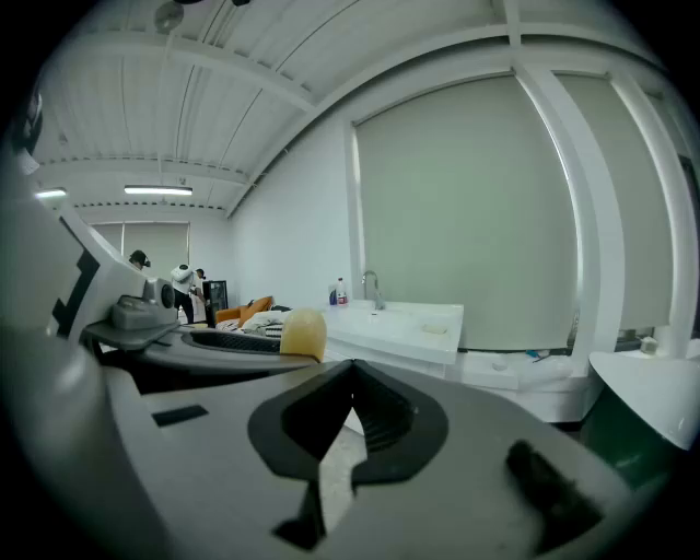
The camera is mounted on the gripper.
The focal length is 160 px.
**Question:** Do you have the soap in sight?
**Answer:** yes

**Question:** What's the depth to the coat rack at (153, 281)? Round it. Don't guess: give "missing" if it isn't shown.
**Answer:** missing

